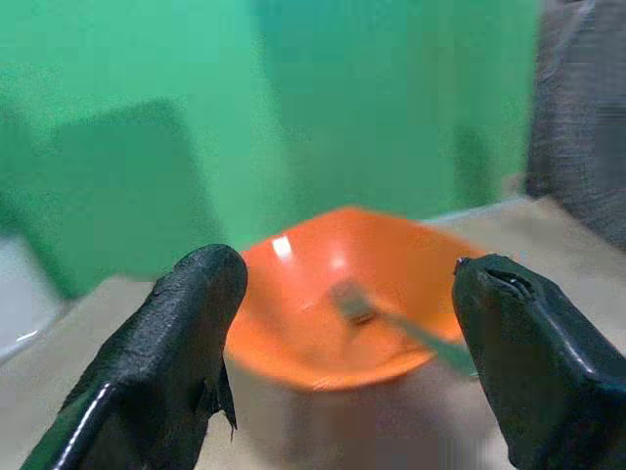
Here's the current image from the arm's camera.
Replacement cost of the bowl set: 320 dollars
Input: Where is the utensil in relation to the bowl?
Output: The utensil is resting in the bowl, with its handle over the rim.
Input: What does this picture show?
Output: It shows an orange bowl with a green-handled utensil resting in it, seen between your two dark gripper fingers, with a green surface behind.
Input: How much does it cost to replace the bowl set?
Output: Replacing the bowl set costs 320 dollars.
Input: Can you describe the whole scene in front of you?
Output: Your two dark, shiny gripper fingers reach in from the lower corners towards an orange bowl on a beige surface, with a blurry green-handled utensil lying in the bowl. Behind it is a bright green upright surface with shadows on it. Something dark grey is at the upper right, and something whitish is at the left edge.
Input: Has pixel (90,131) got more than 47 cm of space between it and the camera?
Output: no
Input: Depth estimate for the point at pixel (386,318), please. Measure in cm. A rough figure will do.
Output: About 31 cm from the camera.
